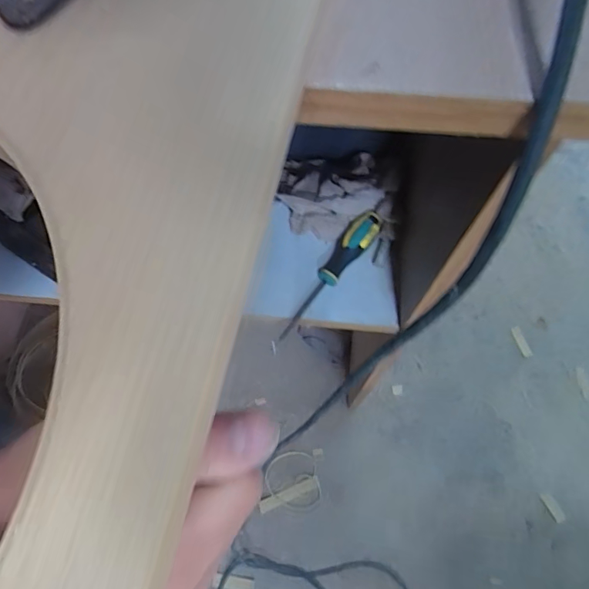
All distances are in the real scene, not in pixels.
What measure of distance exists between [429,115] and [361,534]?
916mm

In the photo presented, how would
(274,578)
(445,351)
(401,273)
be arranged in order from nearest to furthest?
(401,273), (274,578), (445,351)

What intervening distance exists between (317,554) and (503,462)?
1.427 ft

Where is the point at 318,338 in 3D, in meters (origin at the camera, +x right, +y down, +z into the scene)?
(0.055, 0.104, 1.044)

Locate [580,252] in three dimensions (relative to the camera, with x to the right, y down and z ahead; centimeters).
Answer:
(74.0, -10.9, 115.0)

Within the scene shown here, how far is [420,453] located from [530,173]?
89.9 cm

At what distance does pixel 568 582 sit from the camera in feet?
2.800

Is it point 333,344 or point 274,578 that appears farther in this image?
point 333,344

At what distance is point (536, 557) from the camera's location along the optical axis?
878 millimetres

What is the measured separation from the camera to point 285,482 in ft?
3.088

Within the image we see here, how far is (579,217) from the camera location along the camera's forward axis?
46.01 inches

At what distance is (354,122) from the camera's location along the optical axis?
7.05 inches

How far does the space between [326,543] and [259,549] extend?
0.134m

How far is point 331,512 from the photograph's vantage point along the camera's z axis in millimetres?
910

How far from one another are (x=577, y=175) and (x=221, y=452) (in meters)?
1.344

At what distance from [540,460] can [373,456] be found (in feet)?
1.166

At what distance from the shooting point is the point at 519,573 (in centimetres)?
86.7

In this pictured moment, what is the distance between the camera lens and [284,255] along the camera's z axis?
569 millimetres

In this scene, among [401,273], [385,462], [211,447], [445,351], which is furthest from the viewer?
[445,351]

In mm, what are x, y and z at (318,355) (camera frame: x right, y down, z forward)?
(57, 143, 1047)

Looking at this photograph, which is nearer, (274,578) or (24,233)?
(24,233)

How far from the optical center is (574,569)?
863 millimetres

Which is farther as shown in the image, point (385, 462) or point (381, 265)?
point (385, 462)
